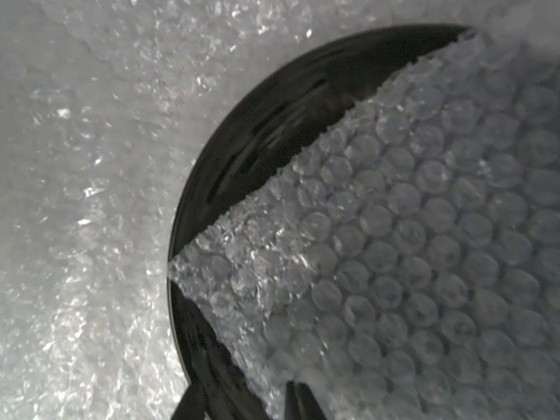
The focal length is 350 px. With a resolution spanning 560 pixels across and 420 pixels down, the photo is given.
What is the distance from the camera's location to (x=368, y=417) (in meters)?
0.106

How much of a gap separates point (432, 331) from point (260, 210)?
0.195ft

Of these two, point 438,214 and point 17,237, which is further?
point 17,237

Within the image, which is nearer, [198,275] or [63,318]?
[198,275]

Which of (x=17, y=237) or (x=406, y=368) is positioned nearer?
(x=406, y=368)

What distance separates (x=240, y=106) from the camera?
11.7 centimetres

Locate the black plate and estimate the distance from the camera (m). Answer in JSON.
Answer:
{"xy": [259, 143], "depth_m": 0.119}

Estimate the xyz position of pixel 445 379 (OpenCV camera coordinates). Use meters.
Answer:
(0.046, 0.044, 0.103)

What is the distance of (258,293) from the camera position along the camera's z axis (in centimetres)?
10.9

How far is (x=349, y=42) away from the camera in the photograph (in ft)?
0.376

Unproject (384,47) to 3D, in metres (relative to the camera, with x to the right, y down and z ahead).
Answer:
(0.033, -0.048, 0.113)

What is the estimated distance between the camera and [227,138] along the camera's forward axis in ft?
0.383

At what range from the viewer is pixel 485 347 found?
0.336 feet

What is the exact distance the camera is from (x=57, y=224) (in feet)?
0.481

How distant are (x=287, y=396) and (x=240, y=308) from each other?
2.8 centimetres

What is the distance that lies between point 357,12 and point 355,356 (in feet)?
0.340

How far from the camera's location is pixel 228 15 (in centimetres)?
12.3

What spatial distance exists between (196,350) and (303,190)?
2.40 inches
